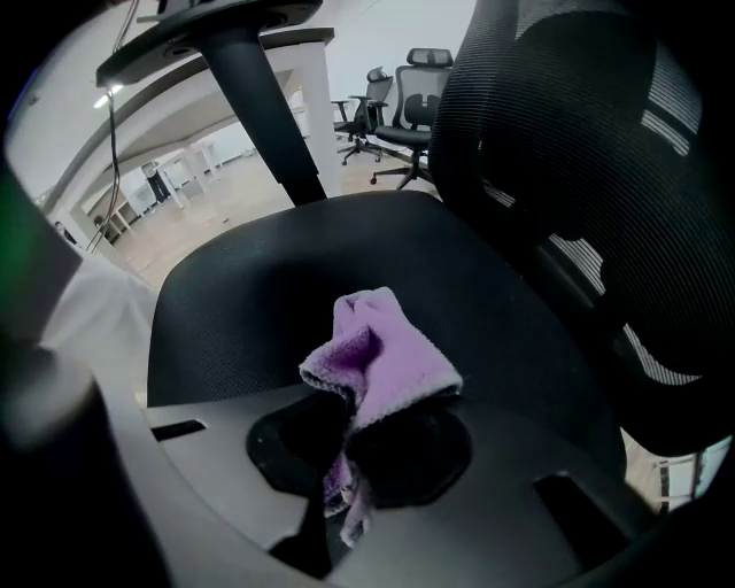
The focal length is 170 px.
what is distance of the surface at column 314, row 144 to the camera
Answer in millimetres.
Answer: 330 millimetres
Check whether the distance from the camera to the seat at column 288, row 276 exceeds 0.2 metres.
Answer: no
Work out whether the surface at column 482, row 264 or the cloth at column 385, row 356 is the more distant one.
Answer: the surface at column 482, row 264
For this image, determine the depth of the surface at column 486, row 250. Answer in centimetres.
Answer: 18.6 centimetres
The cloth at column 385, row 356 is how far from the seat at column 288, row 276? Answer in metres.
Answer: 0.112 metres
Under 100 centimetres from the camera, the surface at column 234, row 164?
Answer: no
